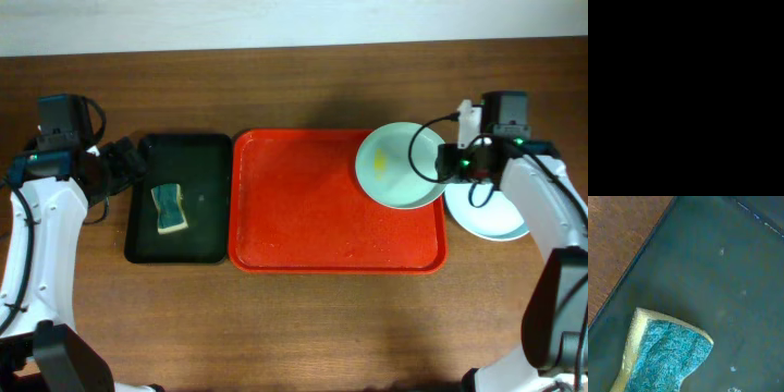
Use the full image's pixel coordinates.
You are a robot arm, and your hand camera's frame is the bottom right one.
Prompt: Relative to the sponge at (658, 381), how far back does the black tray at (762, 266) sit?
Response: Approx. 5.5 cm.

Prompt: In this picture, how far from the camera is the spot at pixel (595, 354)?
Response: Approx. 23.3 cm.

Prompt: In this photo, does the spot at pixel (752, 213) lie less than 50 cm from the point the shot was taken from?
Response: Yes.

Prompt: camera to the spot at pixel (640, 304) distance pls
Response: Approx. 24.4 cm.

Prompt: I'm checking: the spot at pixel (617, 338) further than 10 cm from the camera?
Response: Yes.

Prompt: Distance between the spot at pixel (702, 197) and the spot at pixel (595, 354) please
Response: Approx. 14.0 cm.

